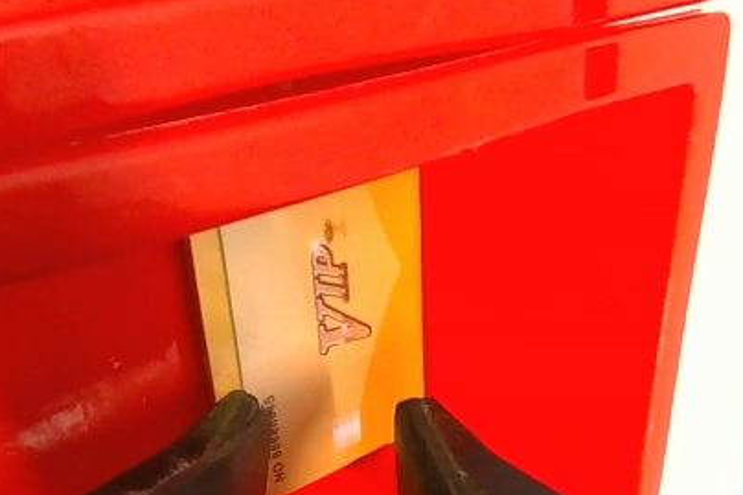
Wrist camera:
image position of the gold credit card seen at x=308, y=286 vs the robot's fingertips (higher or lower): Higher.
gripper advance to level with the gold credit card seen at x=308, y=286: 0.028 metres.
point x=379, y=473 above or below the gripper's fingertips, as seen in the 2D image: Below.
